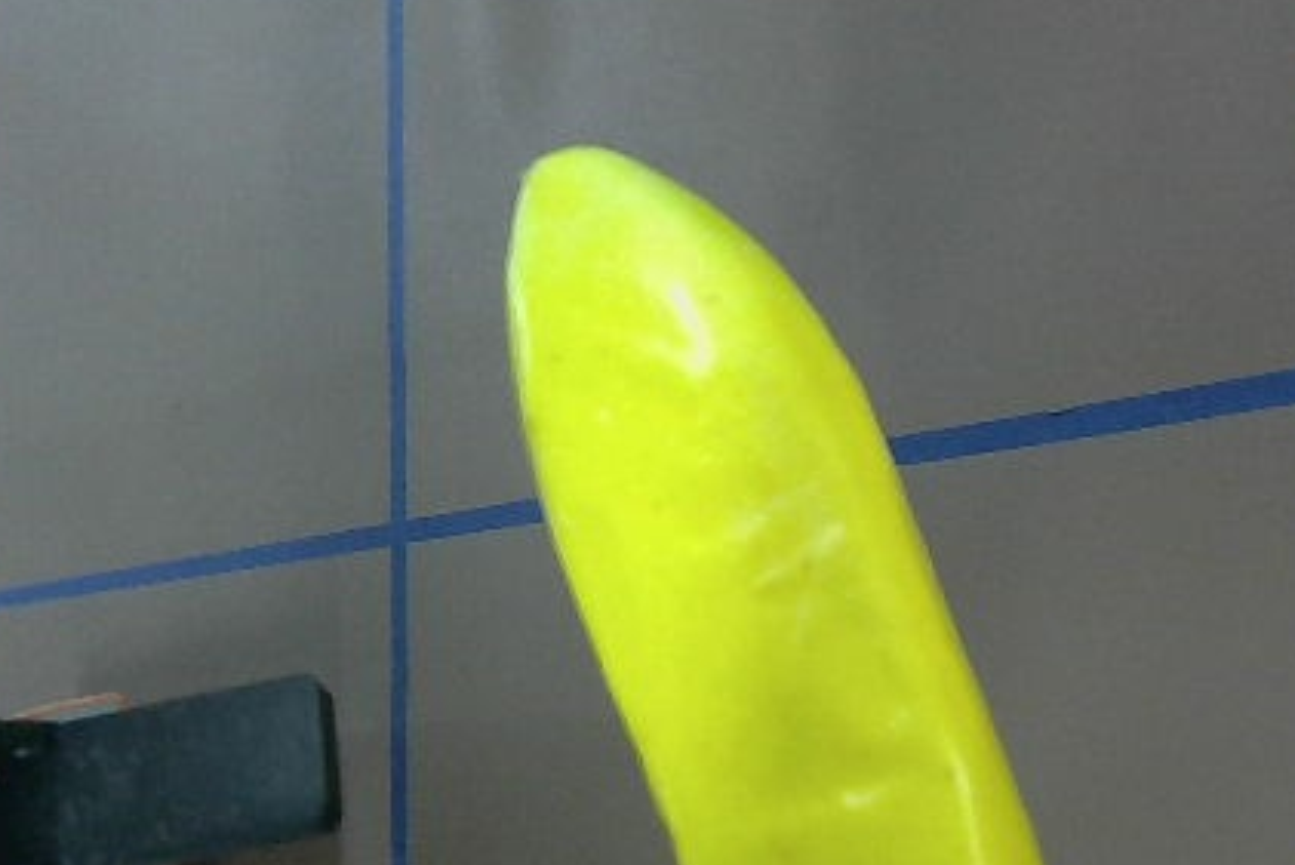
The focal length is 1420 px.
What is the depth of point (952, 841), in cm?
13.2
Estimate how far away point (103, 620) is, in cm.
73.1
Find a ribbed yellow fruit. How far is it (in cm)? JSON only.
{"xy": [724, 500], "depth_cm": 14.1}
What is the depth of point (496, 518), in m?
0.574
